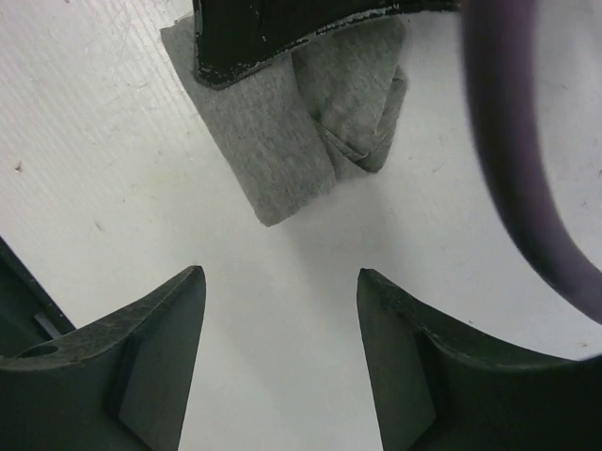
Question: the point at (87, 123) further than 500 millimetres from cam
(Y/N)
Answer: N

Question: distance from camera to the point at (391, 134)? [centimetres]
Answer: 20.5 centimetres or so.

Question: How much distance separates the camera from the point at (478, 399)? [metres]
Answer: Roughly 0.057 metres.

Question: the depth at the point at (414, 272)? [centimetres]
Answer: Its depth is about 23.6 centimetres.

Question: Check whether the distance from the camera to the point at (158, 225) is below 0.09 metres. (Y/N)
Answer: N

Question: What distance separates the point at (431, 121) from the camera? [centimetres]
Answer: Depth: 20.3 centimetres.

